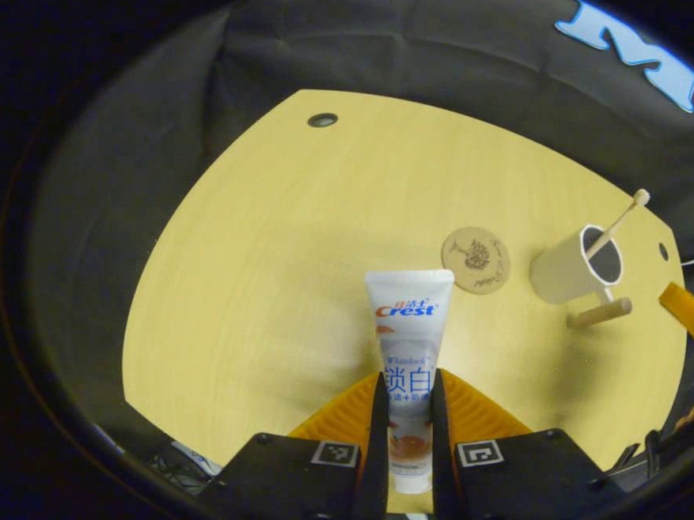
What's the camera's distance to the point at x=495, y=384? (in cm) 22.9cm
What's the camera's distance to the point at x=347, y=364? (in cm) 25.6cm
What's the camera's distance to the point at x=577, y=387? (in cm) 19.8cm
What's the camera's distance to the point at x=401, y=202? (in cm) 34.2cm
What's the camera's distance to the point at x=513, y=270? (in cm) 28.9cm
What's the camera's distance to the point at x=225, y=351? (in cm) 26.7cm
